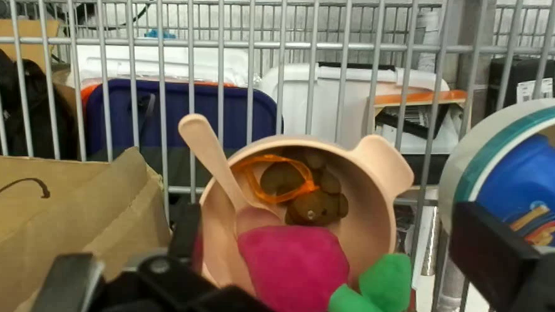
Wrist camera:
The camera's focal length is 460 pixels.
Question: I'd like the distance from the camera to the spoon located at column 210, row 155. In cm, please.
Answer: 24.6

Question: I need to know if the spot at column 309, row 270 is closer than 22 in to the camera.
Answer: yes

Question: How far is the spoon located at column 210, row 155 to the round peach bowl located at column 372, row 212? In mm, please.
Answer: 104

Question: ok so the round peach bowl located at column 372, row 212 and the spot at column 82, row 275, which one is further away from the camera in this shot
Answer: round peach bowl located at column 372, row 212

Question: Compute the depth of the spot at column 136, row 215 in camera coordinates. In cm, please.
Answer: 27.8

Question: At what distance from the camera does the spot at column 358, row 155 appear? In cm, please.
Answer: 25.8

